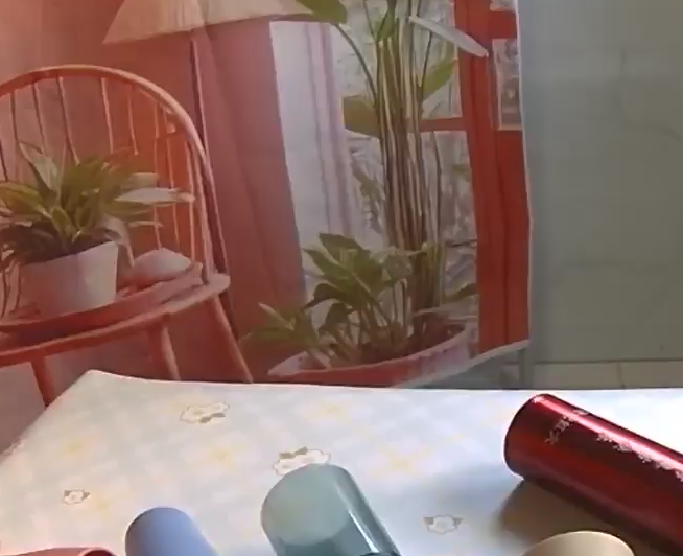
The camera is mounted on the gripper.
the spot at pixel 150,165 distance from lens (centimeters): 108
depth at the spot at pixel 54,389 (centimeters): 112
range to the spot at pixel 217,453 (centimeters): 67
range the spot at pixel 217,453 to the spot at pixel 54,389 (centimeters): 56
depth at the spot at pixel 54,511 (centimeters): 62
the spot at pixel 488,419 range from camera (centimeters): 65
